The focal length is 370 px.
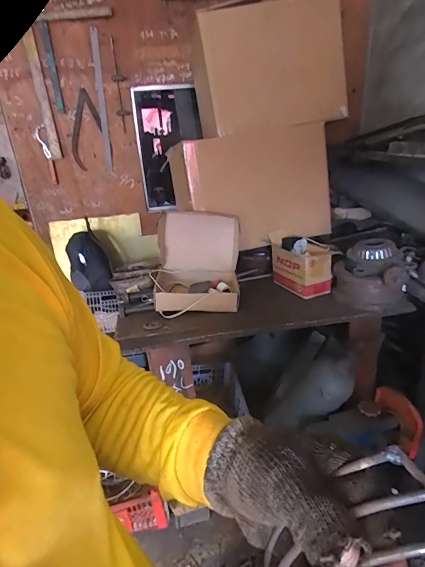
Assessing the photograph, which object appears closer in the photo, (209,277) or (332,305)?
(332,305)

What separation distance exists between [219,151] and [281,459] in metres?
1.733

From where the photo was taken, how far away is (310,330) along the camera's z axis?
1565mm

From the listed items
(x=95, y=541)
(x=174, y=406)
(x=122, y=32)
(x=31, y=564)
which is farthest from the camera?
(x=122, y=32)

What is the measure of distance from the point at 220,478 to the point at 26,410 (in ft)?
0.484

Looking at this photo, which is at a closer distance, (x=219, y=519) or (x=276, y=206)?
(x=219, y=519)

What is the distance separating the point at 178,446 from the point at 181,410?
31 millimetres

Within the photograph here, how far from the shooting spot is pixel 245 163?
1744 mm

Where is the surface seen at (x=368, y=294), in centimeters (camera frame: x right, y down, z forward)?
(48.3, 3.4, 113.1)

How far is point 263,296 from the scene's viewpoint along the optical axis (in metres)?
1.301

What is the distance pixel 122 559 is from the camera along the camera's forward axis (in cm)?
24.4

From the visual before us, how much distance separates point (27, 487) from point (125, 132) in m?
1.808

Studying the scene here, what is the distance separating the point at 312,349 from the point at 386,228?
0.637 m

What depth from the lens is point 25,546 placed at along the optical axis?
6.66 inches

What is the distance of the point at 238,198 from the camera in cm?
194.0

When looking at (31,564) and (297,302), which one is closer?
(31,564)

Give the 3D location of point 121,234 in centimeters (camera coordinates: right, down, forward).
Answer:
(-48.3, -25.8, 193.0)

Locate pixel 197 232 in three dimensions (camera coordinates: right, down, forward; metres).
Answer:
(-0.055, -0.184, 1.315)

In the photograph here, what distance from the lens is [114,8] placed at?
155.2 cm

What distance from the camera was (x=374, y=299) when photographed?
1121mm

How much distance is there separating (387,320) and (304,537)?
1.483 metres

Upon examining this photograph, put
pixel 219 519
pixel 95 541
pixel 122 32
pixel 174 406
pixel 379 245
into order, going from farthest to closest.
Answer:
pixel 122 32, pixel 219 519, pixel 379 245, pixel 174 406, pixel 95 541

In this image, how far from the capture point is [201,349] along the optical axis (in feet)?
6.563
